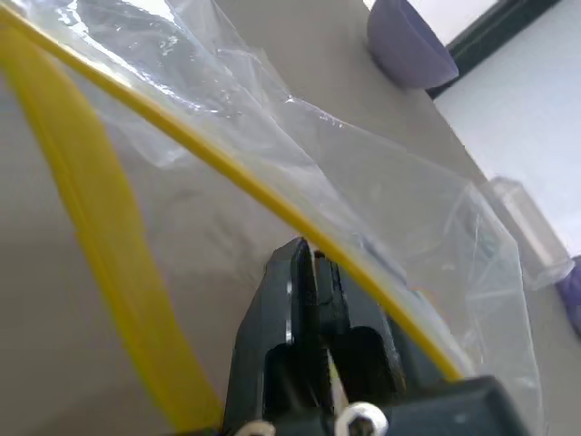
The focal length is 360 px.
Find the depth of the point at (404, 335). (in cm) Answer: 6.4 centimeters
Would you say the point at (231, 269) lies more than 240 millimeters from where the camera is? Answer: No
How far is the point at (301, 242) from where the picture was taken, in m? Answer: 0.094 meters
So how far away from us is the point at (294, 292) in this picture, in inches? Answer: 2.9 inches
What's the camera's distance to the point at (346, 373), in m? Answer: 0.066 meters
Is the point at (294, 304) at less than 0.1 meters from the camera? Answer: Yes
